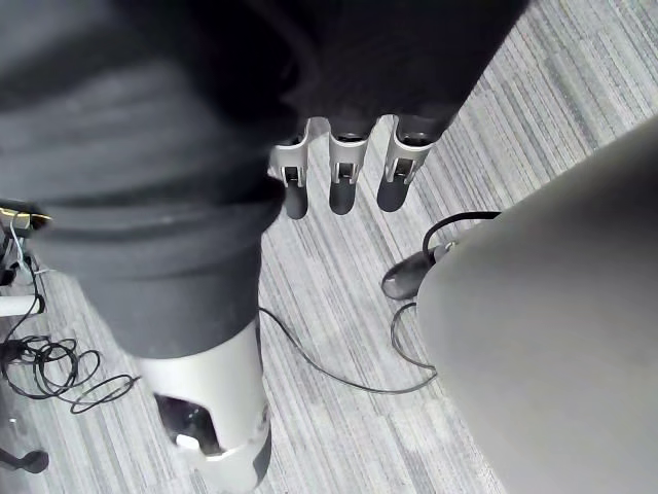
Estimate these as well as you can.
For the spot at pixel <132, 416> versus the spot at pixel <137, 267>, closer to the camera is the spot at pixel <137, 267>.
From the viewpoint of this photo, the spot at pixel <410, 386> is 616 mm away.
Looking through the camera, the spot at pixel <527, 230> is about 120 mm away.
